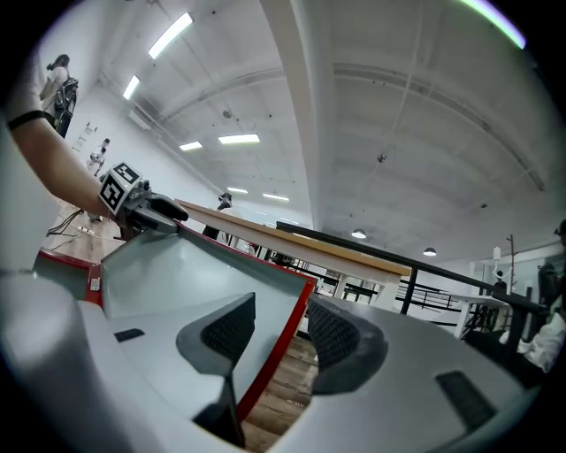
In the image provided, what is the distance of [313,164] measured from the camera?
2033 mm

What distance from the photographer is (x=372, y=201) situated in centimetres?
443.7

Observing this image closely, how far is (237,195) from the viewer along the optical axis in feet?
24.277

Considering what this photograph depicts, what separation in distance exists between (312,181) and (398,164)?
247.5cm

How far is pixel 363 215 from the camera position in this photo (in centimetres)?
554.8

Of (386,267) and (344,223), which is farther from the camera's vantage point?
(344,223)

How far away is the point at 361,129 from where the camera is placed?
2290mm

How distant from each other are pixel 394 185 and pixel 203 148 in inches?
290.24

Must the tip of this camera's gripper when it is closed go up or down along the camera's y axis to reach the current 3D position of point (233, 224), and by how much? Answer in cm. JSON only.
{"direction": "up", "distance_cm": 7.0}

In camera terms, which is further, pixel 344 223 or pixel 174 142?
pixel 344 223

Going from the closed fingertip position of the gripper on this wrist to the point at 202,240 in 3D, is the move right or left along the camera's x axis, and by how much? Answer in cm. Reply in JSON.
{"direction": "left", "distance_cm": 15.0}

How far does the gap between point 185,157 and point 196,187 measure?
1.564m

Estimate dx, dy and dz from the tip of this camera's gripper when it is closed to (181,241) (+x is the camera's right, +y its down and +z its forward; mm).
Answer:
(-193, -26, 122)

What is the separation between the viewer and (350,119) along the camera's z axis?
2.168 metres

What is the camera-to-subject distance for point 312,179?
2444 millimetres

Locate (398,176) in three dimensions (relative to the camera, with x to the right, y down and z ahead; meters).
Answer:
(3.251, -1.451, 2.911)

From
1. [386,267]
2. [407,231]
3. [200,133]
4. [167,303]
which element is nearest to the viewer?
[167,303]

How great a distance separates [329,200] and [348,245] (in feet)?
15.818

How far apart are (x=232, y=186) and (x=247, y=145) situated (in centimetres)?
346.2

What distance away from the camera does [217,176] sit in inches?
260.16

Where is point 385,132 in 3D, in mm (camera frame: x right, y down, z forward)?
(2190, -2046, 2059)

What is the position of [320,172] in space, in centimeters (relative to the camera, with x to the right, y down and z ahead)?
(75.6, -111.1, 247.5)

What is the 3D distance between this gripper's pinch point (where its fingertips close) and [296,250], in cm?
37.4

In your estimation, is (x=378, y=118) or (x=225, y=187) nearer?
(x=378, y=118)

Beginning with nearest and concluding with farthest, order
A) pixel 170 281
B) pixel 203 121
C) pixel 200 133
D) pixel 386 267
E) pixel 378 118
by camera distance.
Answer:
pixel 170 281
pixel 386 267
pixel 378 118
pixel 203 121
pixel 200 133

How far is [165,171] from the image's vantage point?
4.315 meters

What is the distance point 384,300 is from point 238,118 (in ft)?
15.203
